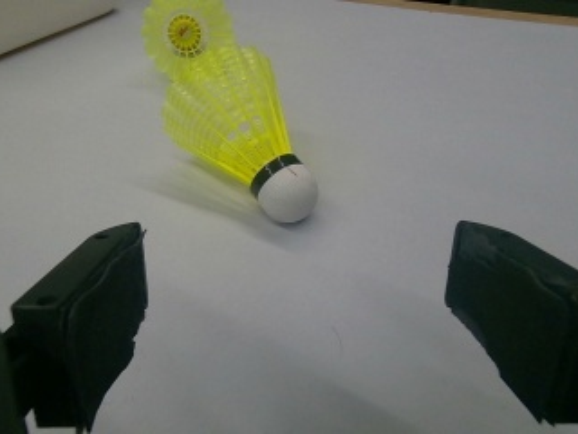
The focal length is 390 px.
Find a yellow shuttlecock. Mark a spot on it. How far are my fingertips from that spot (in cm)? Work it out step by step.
Where the fingertips would meet: at (294, 239), depth: about 11.2 cm
Yellow shuttlecock: at (223, 111), depth: about 17.5 cm
Ahead = object depth - fingertip depth = 17.5 - 11.2 = 6.3 cm
Right of the fingertips: about -2.7 cm
Down from the fingertips: about -5.4 cm
Total distance = sqrt(ahead^2 + right^2 + down^2) = sqrt(6.3^2 + (-2.7)^2 + (-5.4)^2) = 8.7 cm
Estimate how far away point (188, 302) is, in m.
0.151
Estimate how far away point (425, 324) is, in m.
0.140
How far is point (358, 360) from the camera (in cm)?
13.1
